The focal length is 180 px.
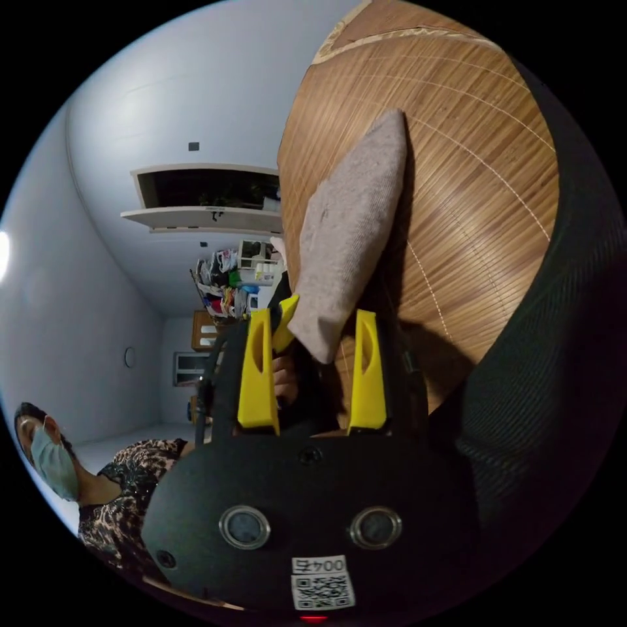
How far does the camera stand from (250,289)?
387.9 centimetres

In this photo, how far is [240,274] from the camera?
3.764 metres

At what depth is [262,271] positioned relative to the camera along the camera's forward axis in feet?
11.827

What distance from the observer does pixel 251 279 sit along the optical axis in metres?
3.821

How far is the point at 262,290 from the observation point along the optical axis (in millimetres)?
3858
